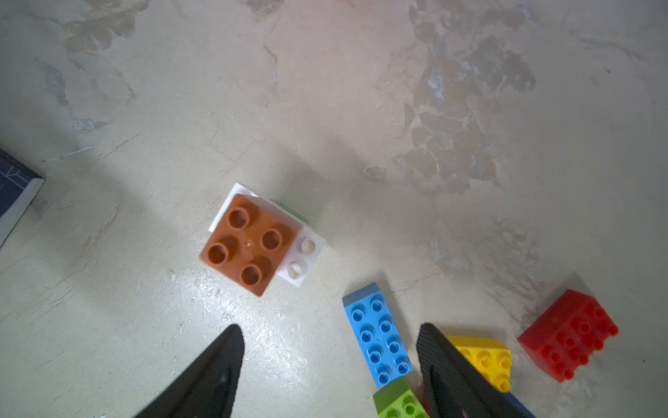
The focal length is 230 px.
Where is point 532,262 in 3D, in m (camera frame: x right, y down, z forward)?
(0.180, 0.046, 0.209)

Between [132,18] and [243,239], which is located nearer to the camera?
[243,239]

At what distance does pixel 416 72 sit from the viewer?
208 millimetres

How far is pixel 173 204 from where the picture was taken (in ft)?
0.646

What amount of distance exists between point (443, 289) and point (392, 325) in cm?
6.0

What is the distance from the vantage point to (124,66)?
196mm

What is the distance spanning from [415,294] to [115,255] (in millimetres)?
255

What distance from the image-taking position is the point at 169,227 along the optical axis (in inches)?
7.74

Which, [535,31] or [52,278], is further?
[535,31]

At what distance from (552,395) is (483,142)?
0.218 meters

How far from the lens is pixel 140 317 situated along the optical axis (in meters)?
0.195

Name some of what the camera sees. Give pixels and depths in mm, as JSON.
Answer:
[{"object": "red brick", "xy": [568, 335], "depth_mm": 187}]

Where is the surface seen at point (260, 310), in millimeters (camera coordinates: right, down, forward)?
(-60, 83, 201)

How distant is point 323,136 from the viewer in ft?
0.667

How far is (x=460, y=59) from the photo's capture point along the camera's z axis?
0.210 m

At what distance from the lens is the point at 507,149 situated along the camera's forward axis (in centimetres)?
21.0

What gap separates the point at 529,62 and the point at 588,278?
0.622 feet

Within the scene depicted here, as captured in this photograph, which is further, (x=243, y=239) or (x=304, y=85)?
(x=304, y=85)
